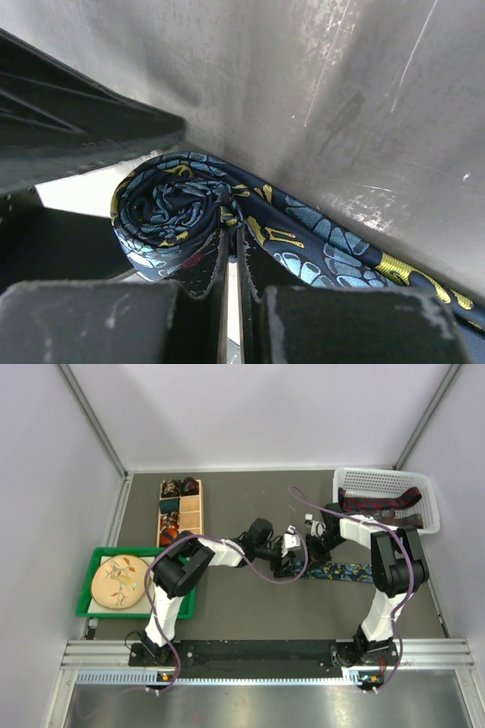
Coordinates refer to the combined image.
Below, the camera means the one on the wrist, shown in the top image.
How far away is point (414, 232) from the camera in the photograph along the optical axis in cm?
10.5

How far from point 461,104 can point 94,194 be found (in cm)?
26.1

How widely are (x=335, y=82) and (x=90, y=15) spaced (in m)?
0.105

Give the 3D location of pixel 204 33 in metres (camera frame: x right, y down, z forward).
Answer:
(-0.013, -0.051, 0.099)

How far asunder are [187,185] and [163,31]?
61 mm

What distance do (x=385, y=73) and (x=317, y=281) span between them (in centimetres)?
8.3

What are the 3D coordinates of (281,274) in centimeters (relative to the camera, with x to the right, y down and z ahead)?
(1.1, 2.5, 8.2)

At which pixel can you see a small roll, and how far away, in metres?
(170, 209), 0.125 metres

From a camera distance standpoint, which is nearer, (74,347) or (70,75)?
(74,347)

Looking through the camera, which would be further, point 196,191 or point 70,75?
point 196,191

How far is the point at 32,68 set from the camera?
4.04 inches

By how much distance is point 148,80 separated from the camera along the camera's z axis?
12.9 cm

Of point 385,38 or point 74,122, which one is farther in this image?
point 74,122

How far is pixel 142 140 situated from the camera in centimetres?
10.7

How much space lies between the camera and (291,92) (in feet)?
0.314

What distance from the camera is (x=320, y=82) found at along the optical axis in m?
0.089

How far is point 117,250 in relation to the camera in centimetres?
15.5

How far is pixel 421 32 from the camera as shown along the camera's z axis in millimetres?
68
